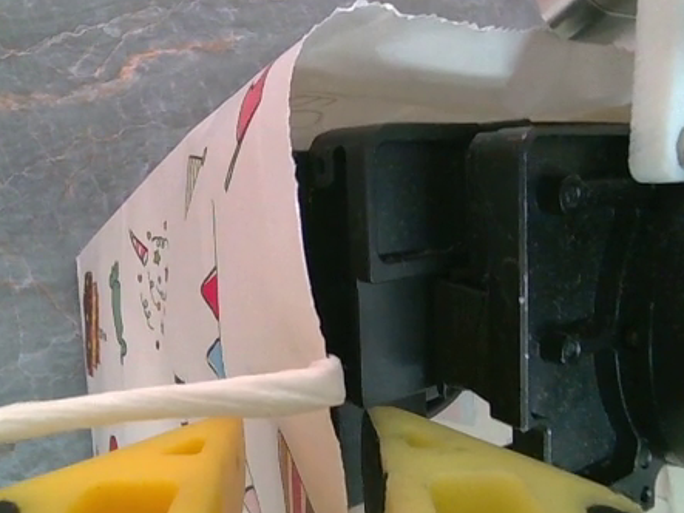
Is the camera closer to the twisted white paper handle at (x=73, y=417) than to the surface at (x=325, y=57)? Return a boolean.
True
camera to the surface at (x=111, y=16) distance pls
14.1 inches.
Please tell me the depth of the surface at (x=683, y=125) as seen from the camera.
3.7 inches.
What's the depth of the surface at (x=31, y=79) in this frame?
12.8 inches.
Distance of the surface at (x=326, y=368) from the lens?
3.5 inches.
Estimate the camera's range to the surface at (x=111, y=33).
14.0 inches.
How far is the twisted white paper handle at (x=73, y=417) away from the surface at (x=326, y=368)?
1.4 inches.
